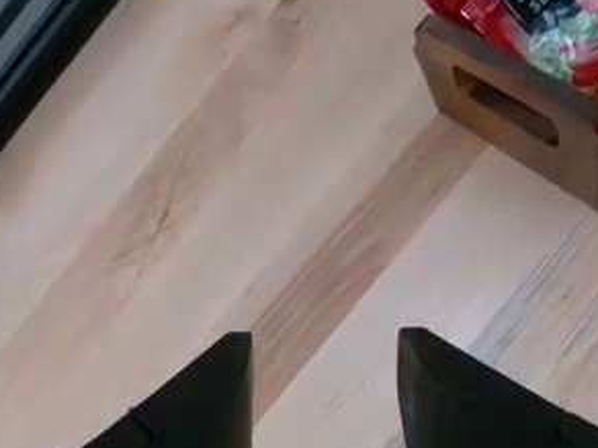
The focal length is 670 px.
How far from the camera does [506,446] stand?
0.222ft

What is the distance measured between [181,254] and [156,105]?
0.08 meters

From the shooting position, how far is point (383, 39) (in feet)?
0.98

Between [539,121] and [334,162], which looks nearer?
[539,121]

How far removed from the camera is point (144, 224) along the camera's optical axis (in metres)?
0.32

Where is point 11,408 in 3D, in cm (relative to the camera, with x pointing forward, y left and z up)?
(31.3, 14.0, -9.0)

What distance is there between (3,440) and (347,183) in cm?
20.5

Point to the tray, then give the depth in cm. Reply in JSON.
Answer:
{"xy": [572, 117], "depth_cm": 19.3}

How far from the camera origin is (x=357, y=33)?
0.31 m

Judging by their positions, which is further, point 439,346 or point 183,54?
point 183,54

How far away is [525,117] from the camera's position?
0.23 meters

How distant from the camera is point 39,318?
324mm

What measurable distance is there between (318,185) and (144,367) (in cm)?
11.2

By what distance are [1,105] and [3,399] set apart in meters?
0.16

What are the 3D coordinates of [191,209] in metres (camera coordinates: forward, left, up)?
(0.310, 0.051, 0.007)

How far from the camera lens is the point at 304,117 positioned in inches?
11.91

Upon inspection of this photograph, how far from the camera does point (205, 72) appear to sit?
0.33 m

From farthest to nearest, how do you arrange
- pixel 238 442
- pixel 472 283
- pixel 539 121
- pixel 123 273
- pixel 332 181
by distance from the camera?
pixel 123 273 > pixel 332 181 > pixel 472 283 > pixel 539 121 > pixel 238 442
